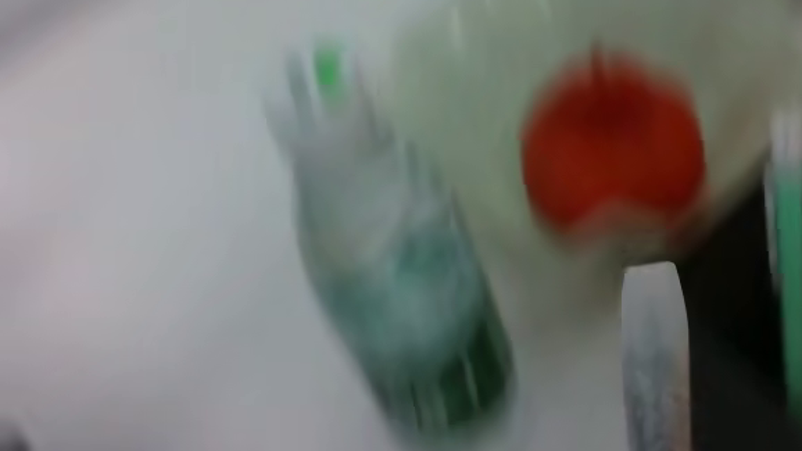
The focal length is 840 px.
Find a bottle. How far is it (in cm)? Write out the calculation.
Location: (393, 269)
Edge pixels: (310, 276), (457, 208)
Size in the image = sqrt((457 - 310)**2 + (276 - 208)**2) = 162 px
Physical size ~ 5.5 cm
Depth = focal length * physical size / size in the image = 840 * 5.5 / 162 = 28.5 cm
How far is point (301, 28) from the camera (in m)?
0.63
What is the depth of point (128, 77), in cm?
65.0
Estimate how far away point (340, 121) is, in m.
0.24
